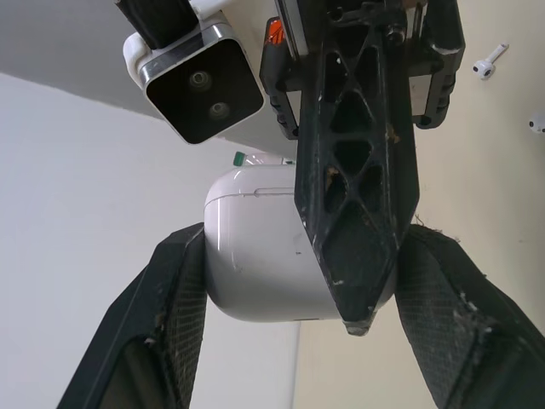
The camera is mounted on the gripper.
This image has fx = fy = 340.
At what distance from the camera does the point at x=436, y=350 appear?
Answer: 0.070 metres
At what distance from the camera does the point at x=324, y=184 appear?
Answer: 0.072 metres
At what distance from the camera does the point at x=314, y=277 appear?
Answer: 0.083 metres
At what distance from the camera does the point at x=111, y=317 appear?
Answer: 0.062 metres
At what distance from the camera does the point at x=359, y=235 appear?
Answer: 0.068 metres
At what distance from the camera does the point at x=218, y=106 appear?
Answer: 0.151 metres
